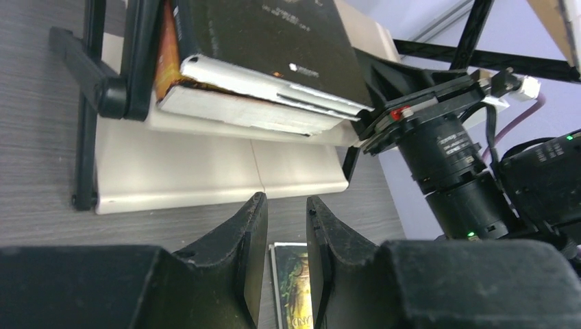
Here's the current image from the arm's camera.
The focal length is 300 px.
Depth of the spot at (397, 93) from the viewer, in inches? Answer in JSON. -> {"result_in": 9.7}
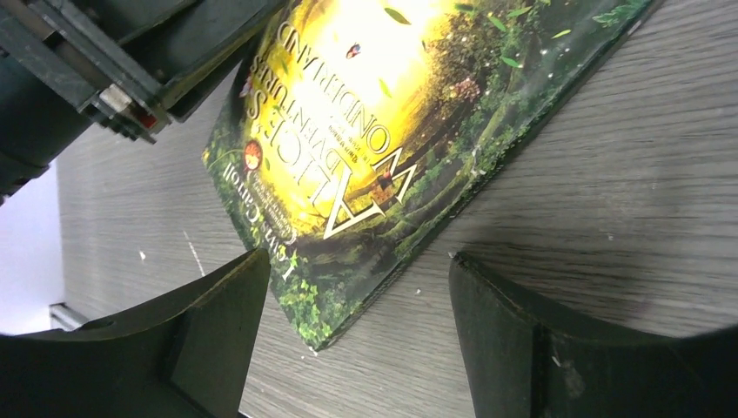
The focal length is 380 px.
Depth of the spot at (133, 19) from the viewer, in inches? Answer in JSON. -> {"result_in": 5.9}
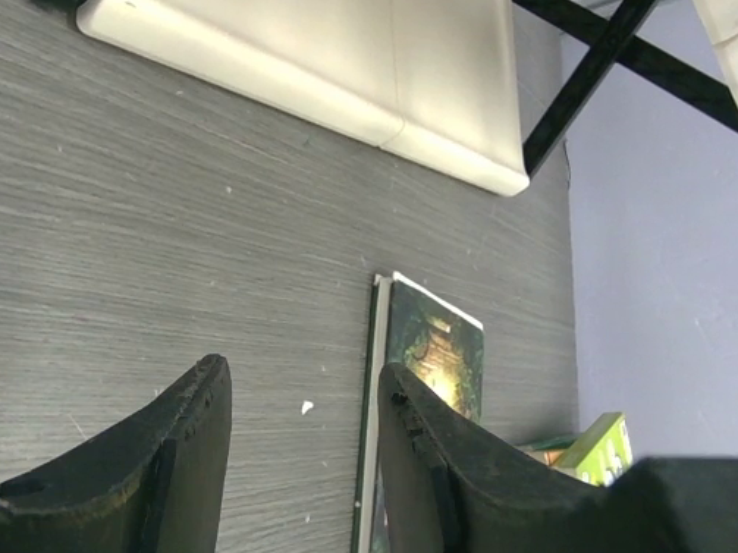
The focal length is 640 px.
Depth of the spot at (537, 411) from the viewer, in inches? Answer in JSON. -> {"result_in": 26.1}
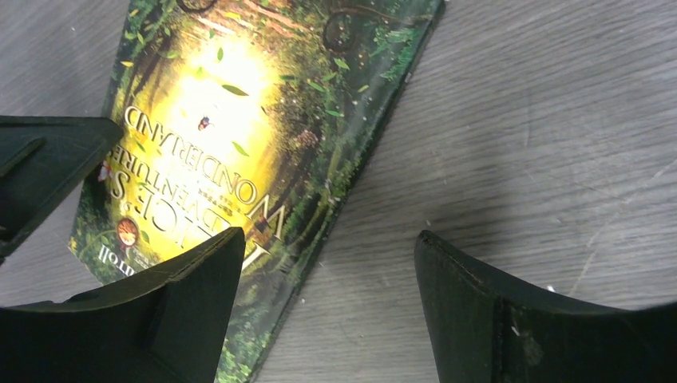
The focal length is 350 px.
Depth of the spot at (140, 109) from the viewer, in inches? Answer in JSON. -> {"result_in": 7.3}
